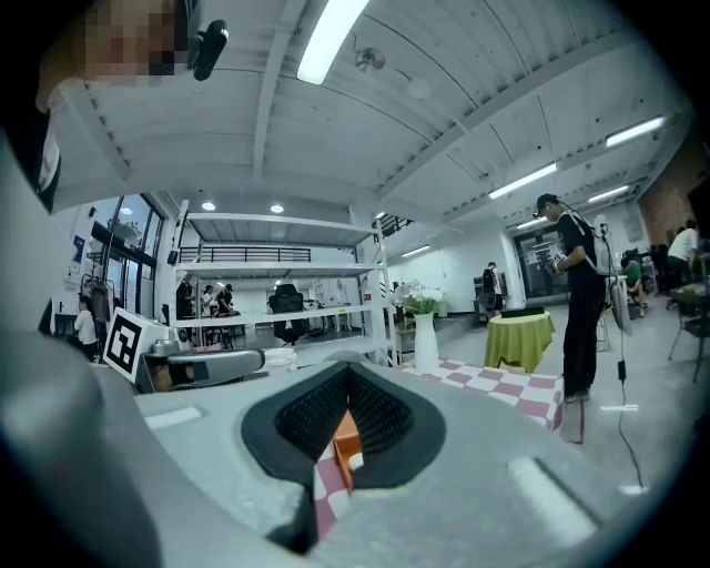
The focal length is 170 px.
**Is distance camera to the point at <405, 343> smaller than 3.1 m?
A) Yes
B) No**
A

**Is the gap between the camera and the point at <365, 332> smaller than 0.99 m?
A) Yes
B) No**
B

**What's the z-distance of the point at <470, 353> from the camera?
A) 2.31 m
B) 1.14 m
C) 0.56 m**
A

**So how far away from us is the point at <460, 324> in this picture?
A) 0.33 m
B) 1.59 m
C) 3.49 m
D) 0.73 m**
C

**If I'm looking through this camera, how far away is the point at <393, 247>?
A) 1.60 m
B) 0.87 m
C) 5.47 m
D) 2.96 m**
C

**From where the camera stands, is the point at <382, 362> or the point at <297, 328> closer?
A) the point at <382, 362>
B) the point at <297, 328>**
A

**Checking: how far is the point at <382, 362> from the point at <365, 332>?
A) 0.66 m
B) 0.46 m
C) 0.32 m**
B

